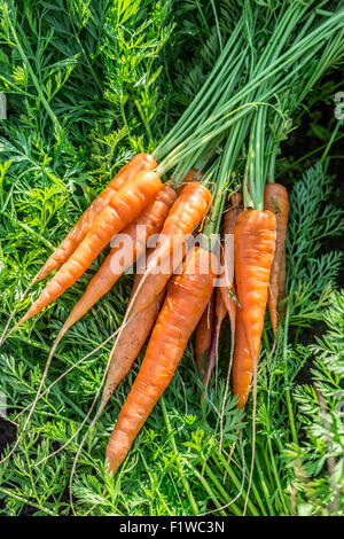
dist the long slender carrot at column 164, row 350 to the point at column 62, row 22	24.0 cm.
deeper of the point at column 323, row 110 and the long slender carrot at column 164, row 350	The point at column 323, row 110.
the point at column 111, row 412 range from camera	52.3 cm.
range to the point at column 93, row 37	50.6 cm.
